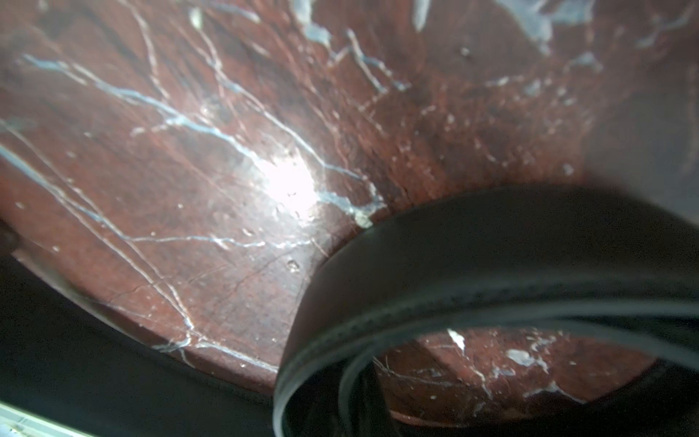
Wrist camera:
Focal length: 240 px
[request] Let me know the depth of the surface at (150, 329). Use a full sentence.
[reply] Measured from the camera, the surface at (150, 329) is 11.8 cm away.
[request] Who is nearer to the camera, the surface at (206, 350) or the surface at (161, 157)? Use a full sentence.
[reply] In the depth comparison of the surface at (206, 350) and the surface at (161, 157), the closer one is the surface at (161, 157).
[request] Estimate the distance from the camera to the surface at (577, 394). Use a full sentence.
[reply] The depth of the surface at (577, 394) is 10.6 cm.
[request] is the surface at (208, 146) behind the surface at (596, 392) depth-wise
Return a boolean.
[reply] False
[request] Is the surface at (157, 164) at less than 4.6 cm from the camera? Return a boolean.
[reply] False
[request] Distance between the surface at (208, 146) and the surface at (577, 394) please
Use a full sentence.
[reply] As the crow flies, the surface at (208, 146) to the surface at (577, 394) is 16.9 cm.
